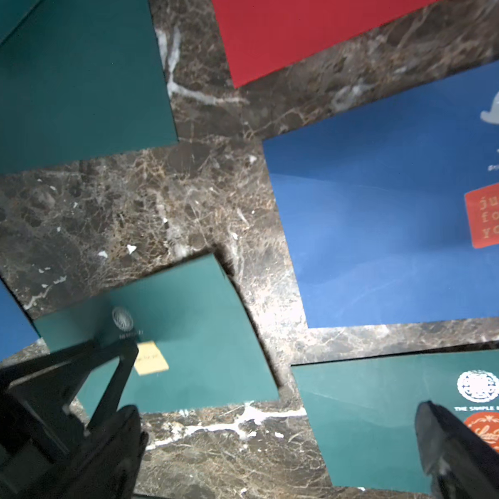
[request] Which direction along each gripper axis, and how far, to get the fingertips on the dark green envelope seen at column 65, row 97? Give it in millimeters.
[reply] Left 136 mm, up 93 mm, forward 134 mm
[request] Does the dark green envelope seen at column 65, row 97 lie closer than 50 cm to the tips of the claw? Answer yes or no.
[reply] Yes
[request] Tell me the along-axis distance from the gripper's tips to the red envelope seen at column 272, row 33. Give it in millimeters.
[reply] 100 mm
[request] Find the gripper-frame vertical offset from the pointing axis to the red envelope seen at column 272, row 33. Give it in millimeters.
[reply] Up 117 mm
